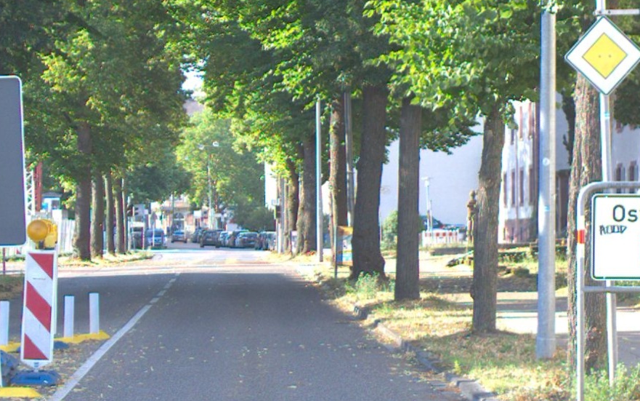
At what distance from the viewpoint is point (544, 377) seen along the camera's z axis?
75.1ft

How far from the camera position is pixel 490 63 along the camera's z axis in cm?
2939

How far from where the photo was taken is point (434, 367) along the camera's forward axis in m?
26.2

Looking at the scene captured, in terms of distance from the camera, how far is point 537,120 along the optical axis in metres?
29.1

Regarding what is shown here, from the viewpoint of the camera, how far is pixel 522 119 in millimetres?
29929

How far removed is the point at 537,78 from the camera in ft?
96.2

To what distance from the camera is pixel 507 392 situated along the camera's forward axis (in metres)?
21.5

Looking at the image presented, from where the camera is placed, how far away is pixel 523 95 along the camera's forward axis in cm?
2935
